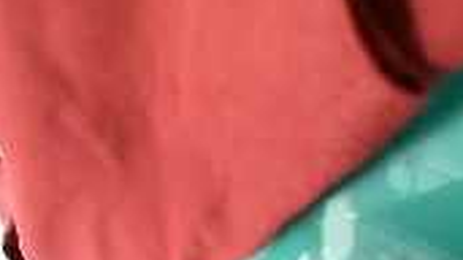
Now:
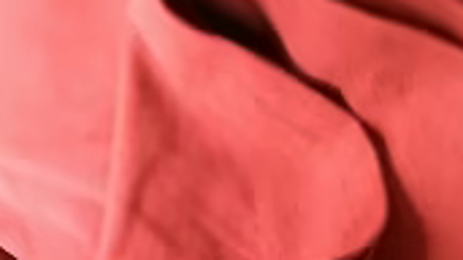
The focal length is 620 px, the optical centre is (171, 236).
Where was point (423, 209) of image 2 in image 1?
out of view
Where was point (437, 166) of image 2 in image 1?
out of view
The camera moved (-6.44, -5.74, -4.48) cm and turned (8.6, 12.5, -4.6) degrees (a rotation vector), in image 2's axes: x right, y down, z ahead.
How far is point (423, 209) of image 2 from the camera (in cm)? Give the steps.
In image 1: out of view, so can't triangulate
Depth by eye ≈ 14.6 cm
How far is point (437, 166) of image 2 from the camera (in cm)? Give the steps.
In image 1: out of view, so can't triangulate
Depth by eye ≈ 14.1 cm
